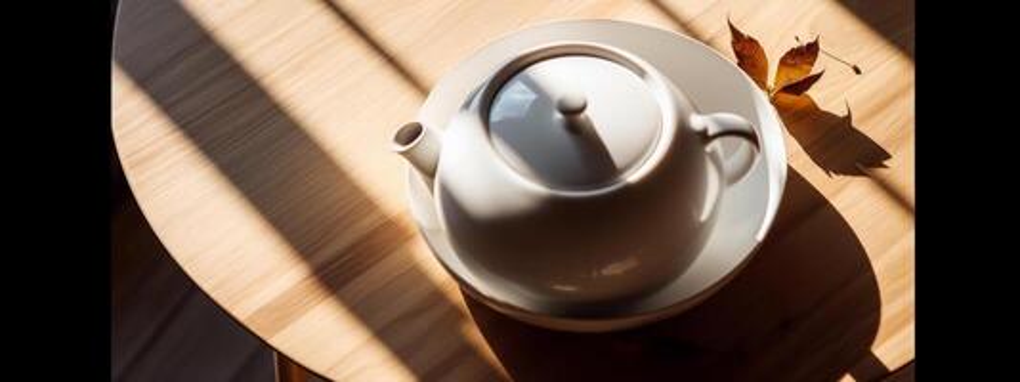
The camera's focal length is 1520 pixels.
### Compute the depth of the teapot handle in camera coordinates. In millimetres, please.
847 mm

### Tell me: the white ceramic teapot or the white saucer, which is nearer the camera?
the white ceramic teapot

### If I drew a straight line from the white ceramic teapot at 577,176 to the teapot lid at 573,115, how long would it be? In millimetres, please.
37 mm

